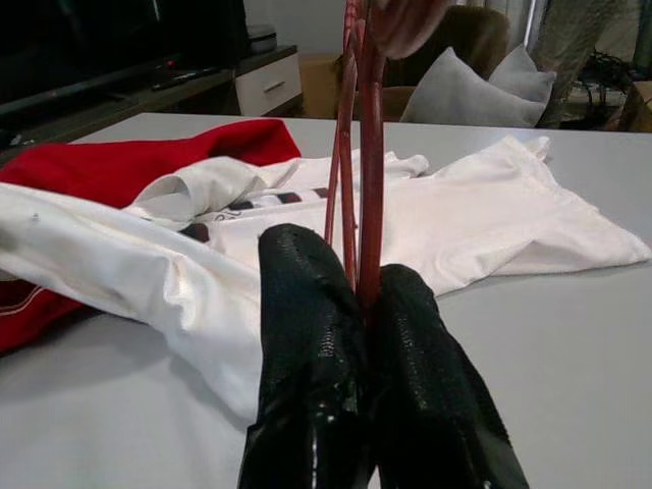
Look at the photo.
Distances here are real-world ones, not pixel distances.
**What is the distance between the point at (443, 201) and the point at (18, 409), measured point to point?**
341 mm

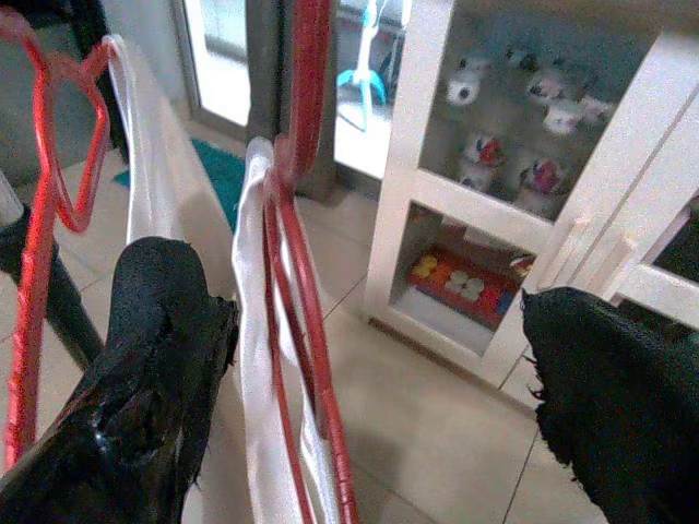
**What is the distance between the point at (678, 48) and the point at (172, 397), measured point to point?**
597 mm

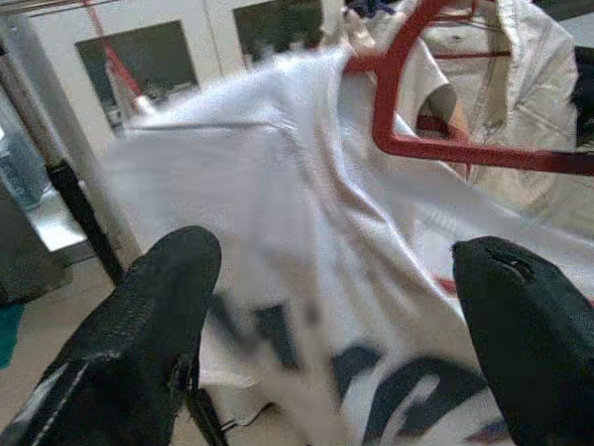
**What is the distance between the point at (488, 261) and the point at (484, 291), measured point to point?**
6 mm

